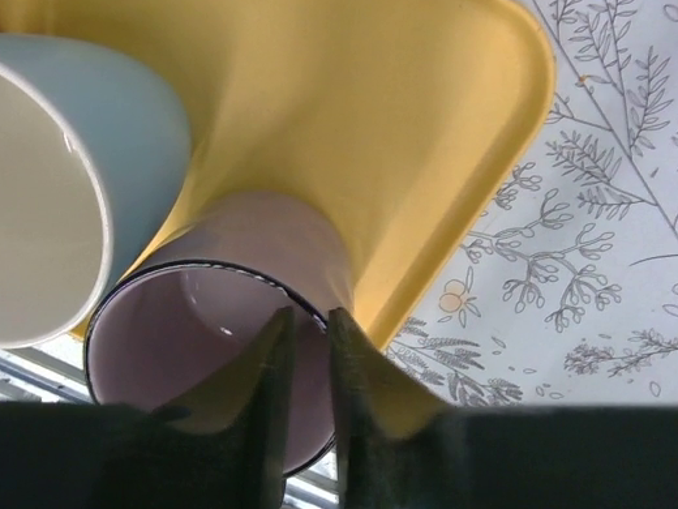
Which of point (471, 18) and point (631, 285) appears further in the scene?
point (631, 285)

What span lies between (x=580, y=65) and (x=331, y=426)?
164mm

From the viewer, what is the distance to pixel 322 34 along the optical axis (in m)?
0.20

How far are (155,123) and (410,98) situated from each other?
10.0 cm

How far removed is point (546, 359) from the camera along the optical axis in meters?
0.26

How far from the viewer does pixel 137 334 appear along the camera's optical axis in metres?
0.18

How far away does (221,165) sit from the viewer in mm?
221

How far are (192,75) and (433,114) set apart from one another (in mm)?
99

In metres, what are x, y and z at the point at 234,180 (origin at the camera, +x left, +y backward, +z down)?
(0.047, -0.224, -0.033)

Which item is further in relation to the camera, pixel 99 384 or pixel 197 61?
pixel 197 61

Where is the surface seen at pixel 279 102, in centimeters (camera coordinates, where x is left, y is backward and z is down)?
(2.5, -20.9, -6.2)

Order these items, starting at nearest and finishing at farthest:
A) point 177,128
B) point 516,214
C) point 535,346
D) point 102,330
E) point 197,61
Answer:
point 102,330
point 177,128
point 197,61
point 516,214
point 535,346

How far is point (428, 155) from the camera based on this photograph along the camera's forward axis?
0.21 meters

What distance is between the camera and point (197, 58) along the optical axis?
0.20 m

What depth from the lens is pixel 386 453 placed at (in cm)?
4.5

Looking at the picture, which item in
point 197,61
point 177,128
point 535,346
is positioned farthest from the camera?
point 535,346

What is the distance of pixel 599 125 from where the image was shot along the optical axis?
8.23 inches

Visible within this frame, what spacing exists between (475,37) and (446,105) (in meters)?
0.03

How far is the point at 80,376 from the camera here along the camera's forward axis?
0.910ft

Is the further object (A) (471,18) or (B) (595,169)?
(B) (595,169)

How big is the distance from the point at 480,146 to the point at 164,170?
125mm

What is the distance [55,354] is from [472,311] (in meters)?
0.22

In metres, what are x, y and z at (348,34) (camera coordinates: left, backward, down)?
(-0.004, -0.197, -0.085)
